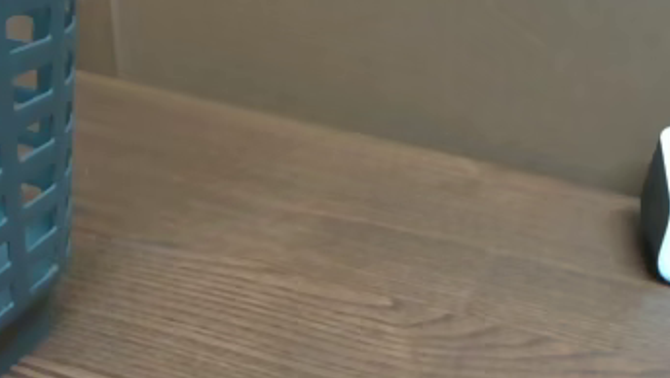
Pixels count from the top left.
Prompt: Tell me if the point at (x=121, y=338) is nearer to the camera than 47 centimetres.
1. No 2. Yes
Response: 2.

Prompt: If I'm looking through this camera, how far away is the point at (x=439, y=49)?
1. 200.0 centimetres 2. 59.9 centimetres 3. 89.5 centimetres 4. 133.8 centimetres
Response: 2.

Prompt: Estimate depth: the point at (x=201, y=133).
1. 60.4 centimetres 2. 106.8 centimetres
Response: 1.

Prompt: how far behind the point at (x=600, y=8), depth-wise, is the point at (x=215, y=4)?
1. 41.1 centimetres 2. 23.3 centimetres 3. 13.2 centimetres
Response: 3.

Prompt: Give the depth of the point at (x=174, y=271) relative to the camera.
1. 21.8 centimetres 2. 41.2 centimetres
Response: 2.

